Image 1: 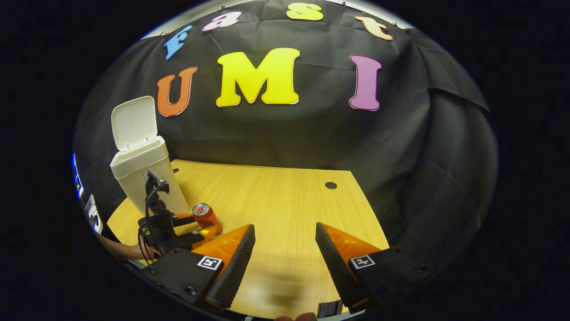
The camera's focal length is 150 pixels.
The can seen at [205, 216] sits 29.5 centimeters from the camera.
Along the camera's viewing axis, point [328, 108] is 52.5 centimeters out.
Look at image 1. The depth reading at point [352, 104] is 50.2 centimeters.
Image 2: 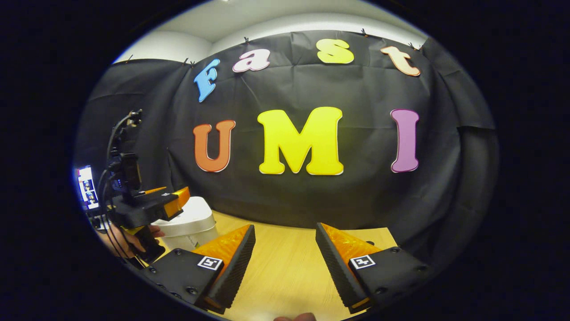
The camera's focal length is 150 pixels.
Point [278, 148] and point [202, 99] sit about 66.4 centimeters from each other.
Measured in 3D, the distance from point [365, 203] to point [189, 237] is 67.6 centimeters.
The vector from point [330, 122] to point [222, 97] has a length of 61.0 centimeters.
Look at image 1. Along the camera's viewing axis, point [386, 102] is 47.0 centimeters out.
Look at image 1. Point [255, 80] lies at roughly 47.8 centimeters from the camera.
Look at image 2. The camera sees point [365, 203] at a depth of 54.1 centimeters.
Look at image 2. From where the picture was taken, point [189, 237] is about 27.8 centimeters away.
